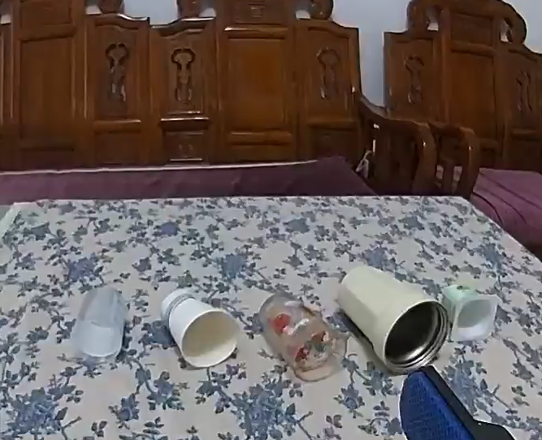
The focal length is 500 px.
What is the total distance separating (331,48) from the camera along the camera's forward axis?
164.1cm

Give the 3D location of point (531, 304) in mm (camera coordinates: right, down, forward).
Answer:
(406, 125, 688)

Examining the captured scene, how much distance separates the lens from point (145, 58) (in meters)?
1.564

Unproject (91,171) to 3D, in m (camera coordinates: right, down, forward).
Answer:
(-0.568, -0.157, 1.513)

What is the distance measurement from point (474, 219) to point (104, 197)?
0.949 meters

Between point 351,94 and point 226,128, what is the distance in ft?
1.472

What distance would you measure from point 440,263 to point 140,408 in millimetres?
546

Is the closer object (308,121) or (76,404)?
(76,404)

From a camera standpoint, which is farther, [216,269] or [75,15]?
[75,15]

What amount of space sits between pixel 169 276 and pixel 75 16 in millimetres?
1208

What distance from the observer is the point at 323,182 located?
58.43 inches

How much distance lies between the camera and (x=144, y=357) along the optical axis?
1.783 ft

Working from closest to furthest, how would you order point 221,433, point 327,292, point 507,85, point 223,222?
point 221,433 → point 327,292 → point 223,222 → point 507,85

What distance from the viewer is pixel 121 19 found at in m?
1.528

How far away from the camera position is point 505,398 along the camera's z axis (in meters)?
0.503

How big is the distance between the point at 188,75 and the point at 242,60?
186 mm

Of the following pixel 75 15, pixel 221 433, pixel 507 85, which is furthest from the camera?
pixel 507 85

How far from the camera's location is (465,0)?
1646mm

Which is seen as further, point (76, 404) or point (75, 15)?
point (75, 15)

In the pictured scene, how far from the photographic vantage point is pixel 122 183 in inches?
55.92

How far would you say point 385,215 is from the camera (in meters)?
0.989

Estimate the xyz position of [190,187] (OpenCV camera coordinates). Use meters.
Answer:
(-0.227, -0.091, 1.402)

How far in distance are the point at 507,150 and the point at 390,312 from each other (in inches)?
59.44
